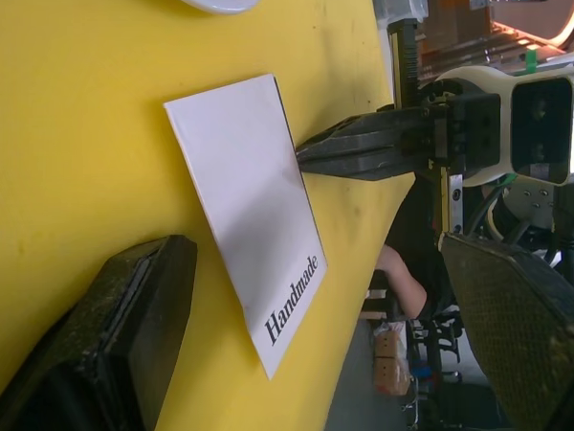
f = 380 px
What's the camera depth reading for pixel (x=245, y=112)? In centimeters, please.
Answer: 11.4
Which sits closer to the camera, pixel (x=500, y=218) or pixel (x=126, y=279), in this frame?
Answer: pixel (x=126, y=279)
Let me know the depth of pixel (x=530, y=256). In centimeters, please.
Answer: 7.4
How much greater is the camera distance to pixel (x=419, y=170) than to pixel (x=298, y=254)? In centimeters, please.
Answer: 4.2
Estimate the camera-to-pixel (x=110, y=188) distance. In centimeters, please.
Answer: 7.6
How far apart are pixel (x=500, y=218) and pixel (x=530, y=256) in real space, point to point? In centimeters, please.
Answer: 22.5
